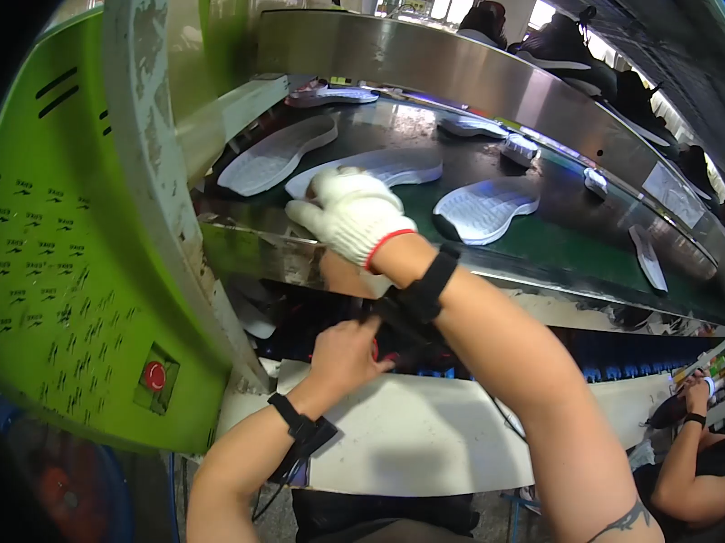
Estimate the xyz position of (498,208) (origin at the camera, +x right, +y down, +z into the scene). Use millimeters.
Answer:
(219, -104, 405)

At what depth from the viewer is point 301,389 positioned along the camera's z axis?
35.2cm

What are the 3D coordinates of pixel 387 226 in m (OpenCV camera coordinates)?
(0.023, -0.041, 0.250)

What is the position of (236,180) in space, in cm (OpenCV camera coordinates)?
(-18.7, -13.0, 36.2)

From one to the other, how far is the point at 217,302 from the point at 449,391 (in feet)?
1.539

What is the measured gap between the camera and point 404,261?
0.234 metres

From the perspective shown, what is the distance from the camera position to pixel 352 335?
1.258ft

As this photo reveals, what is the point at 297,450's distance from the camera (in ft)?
1.090

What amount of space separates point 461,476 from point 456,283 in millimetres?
442

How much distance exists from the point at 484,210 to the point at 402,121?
0.356m

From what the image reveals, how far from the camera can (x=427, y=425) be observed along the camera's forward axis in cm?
47.4

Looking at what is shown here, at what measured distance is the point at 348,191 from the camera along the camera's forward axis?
255 mm

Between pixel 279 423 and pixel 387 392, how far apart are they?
258 mm

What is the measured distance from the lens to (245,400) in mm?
463

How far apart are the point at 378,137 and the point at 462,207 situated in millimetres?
250

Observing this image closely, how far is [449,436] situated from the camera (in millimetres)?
459

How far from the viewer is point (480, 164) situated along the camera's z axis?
521 millimetres

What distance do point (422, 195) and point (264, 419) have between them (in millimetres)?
384
